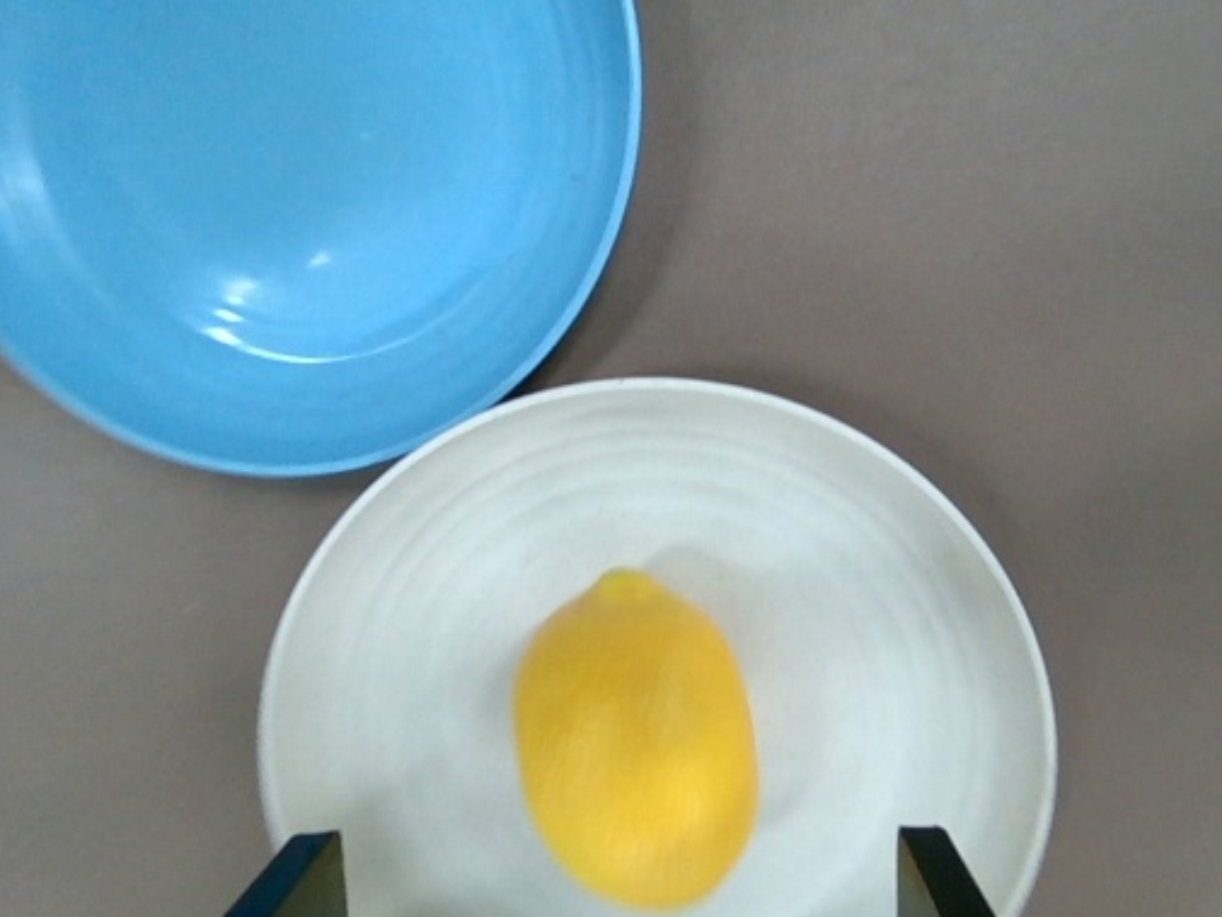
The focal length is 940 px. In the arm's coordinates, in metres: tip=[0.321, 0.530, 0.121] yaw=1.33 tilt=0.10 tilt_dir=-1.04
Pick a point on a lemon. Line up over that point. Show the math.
Lemon: pixel (637, 756)
Spot straight below the gripper: (652, 714)
Error right in the image ≈ -0.003 m
Error up in the image ≈ -0.009 m
Image right, in the arm's axes = (cos(yaw), sin(yaw)) = (cos(1.33), sin(1.33)) = (0.238, 0.971)
Image up, in the arm's axes = (-sin(yaw), cos(yaw)) = (-0.971, 0.238)
Move = error right × image right + error up × image up = -0.003 × (0.238, 0.971) + (-0.009) × (-0.971, 0.238) = (0.008, -0.005) m
Target = tip + move = (0.321, 0.530) + (0.008, -0.005) = (0.329, 0.525) m
Length of the move = √(0.008² + (-0.005)²) = 0.009 m
Lined up already (within 0.02 m)? 0.009 < 0.02, so yes
